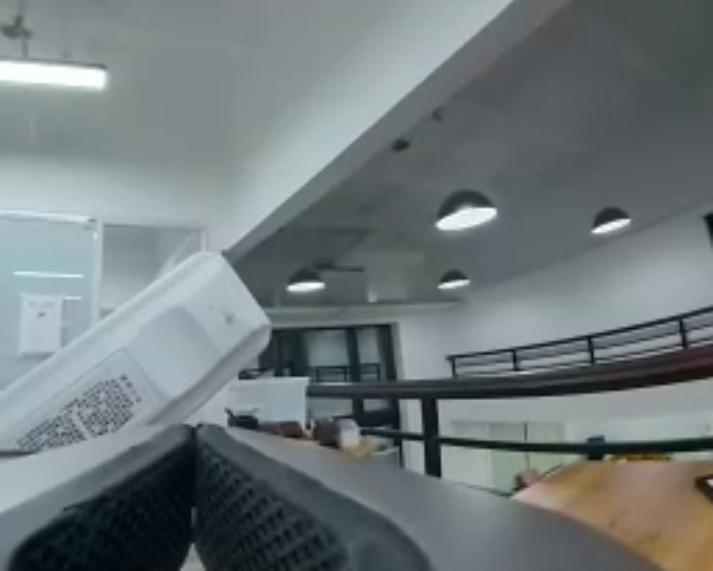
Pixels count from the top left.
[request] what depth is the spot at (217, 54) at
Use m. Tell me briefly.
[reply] About 3.16 m.
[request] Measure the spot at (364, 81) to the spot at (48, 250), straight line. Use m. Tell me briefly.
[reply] Looks like 2.83 m.
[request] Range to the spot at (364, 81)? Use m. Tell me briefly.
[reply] It's 2.14 m away.
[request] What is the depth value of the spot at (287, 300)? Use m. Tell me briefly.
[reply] It's 6.58 m away.
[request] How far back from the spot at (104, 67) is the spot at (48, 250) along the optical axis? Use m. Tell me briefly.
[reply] Just about 0.78 m.
